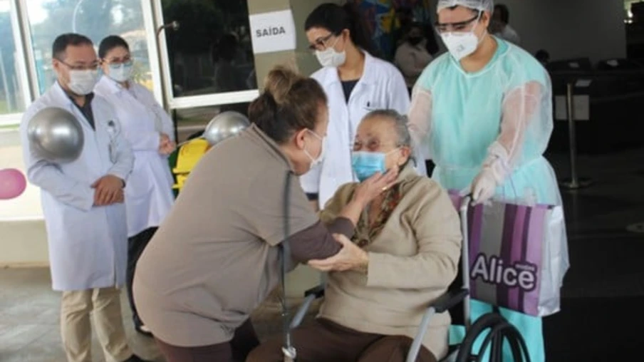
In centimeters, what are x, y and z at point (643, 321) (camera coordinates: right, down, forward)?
(148, 65, 333)

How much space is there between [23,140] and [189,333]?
63.9 inches

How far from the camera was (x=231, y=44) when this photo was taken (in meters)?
4.47

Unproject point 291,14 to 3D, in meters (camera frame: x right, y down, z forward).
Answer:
(-0.16, -0.88, 3.80)

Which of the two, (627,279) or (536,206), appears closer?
(536,206)

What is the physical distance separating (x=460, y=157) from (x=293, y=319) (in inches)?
29.7

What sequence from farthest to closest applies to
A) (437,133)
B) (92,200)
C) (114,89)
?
(114,89) → (92,200) → (437,133)

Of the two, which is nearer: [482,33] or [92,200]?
[482,33]

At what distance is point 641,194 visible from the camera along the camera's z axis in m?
5.84

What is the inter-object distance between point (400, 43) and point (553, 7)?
6335 millimetres

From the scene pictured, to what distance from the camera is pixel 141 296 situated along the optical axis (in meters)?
1.79

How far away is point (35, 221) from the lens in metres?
5.16

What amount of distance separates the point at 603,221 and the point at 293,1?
281cm

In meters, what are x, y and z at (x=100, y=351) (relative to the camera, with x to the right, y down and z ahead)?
(-1.11, 0.85, 3.61)

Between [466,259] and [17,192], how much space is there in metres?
3.22

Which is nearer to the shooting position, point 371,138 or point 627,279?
point 371,138

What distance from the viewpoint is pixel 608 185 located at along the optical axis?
6293mm

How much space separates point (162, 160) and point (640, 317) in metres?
2.44

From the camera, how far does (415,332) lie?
2.00 metres

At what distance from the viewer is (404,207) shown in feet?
6.86

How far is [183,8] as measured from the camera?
4574 millimetres

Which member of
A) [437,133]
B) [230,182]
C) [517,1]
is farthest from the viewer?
[517,1]

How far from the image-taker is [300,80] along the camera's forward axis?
5.85ft
